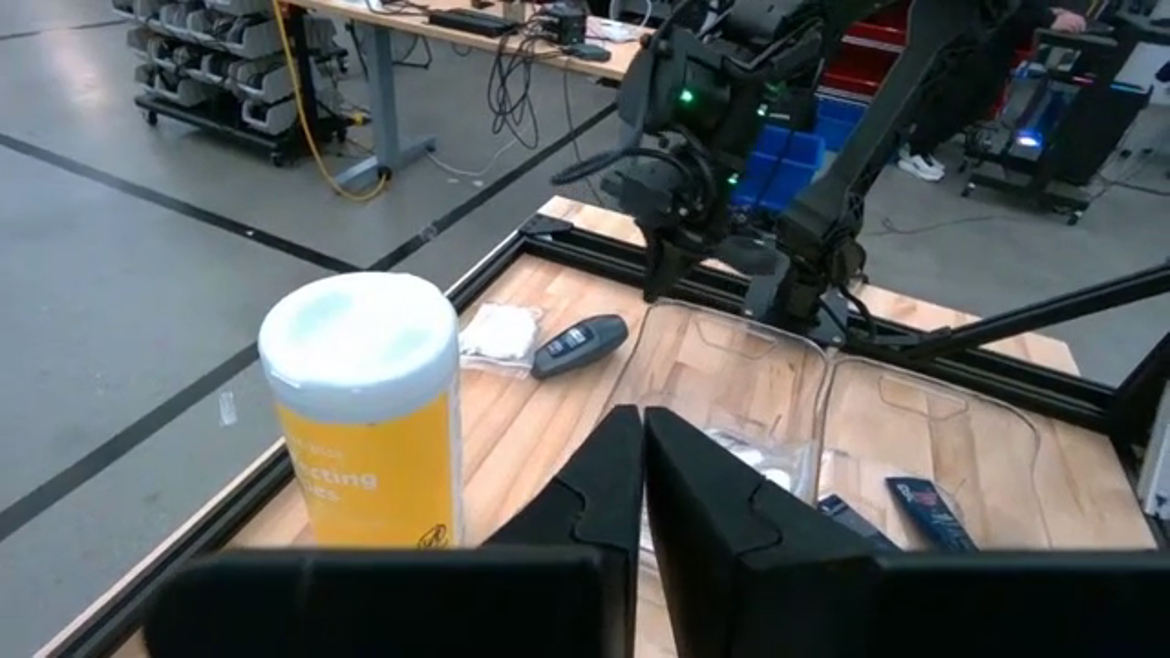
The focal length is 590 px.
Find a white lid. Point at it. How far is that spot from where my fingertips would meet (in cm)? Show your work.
Where the fingertips would meet: pixel (644, 437), depth: about 11.0 cm
White lid: pixel (361, 340), depth: about 31.9 cm
Ahead = object depth - fingertip depth = 31.9 - 11.0 = 20.9 cm
Right of the fingertips: about -13.4 cm
Down from the fingertips: about -1.5 cm
Total distance = sqrt(ahead^2 + right^2 + down^2) = sqrt(20.9^2 + (-13.4)^2 + (-1.5)^2) = 24.9 cm
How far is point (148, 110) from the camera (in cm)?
292.1
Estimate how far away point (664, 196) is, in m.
0.468
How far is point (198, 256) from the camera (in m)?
2.159
